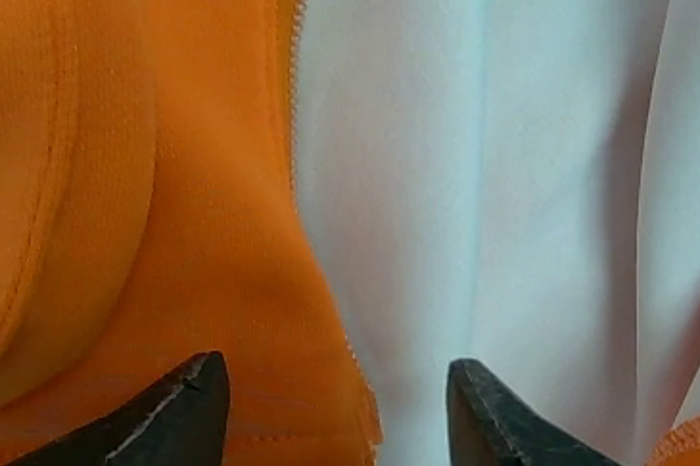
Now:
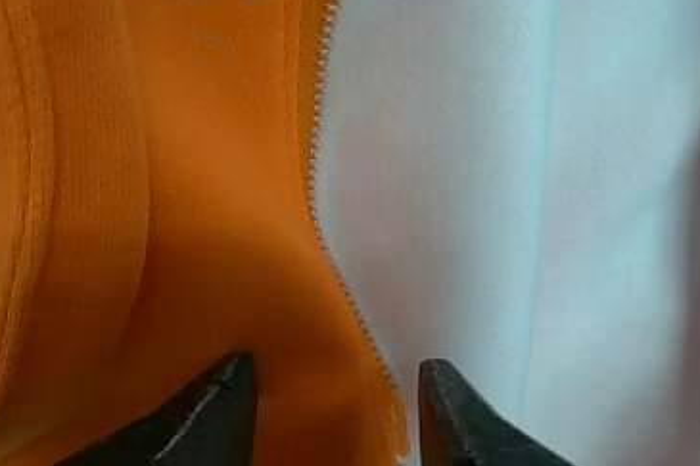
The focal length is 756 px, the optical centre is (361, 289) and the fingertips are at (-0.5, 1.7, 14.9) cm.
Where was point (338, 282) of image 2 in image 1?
[314, 263]
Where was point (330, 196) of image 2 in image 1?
[303, 183]
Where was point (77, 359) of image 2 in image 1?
[83, 312]
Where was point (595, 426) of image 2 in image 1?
[536, 389]
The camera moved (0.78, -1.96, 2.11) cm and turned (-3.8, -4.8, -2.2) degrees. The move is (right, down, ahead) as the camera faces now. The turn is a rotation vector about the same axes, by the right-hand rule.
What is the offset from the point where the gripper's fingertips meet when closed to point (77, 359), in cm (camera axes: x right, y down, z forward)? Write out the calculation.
In image 1: (83, 312)
Lens distortion: small
With the camera's turn undone = (83, 312) rotated by (3.8, 4.8, 2.2) degrees = (153, 253)
Disparity in y = 253 − 359 = -106 px
Pixels from centre = 253 − 289 = -36 px
Depth = (focal length × move down − pixels from centre × move ahead) / disparity = (756 × (-1.96) − (-36) × 2.11) / (-106) = (-1481.76 − (-75.96)) / (-106) = -1405.8 / (-106) = 13.3 cm
Right of the camera = (x − centre x) × depth / focal length = (77 − 361) × 13.3 / 756 = -5.0 cm
Down from the camera = (y − centre y) × depth / focal length = (359 − 289) × 13.3 / 756 = 1.2 cm
Offset = (right, down, depth) − fingertips = (-5.0, 1.2, 13.3) − (-0.5, 1.7, 14.9) = (-4.5, -0.5, -1.6) cm
If I closed now, would that point be between the fingertips? maybe
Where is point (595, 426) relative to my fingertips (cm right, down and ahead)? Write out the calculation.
In image 1: (536, 389)
Lens distortion: small
With the camera's turn undone = (536, 389) rotated by (3.8, 4.8, 2.2) degrees = (600, 348)
Disparity in y = 348 − 426 = -78 px
Pixels from centre = 348 − 289 = 59 px
Depth = (focal length × move down − pixels from centre × move ahead) / disparity = (756 × (-1.96) − 59 × 2.11) / (-78) = (-1481.76 − 124.49) / (-78) = -1606.25 / (-78) = 20.6 cm
Right of the camera = (x − centre x) × depth / focal length = (595 − 361) × 20.6 / 756 = 6.4 cm
Down from the camera = (y − centre y) × depth / focal length = (426 − 289) × 20.6 / 756 = 3.7 cm
Offset = (right, down, depth) − fingertips = (6.4, 3.7, 20.6) − (-0.5, 1.7, 14.9) = (6.9, 2.0, 5.7) cm
If I closed now, would that point be between the fingertips? no
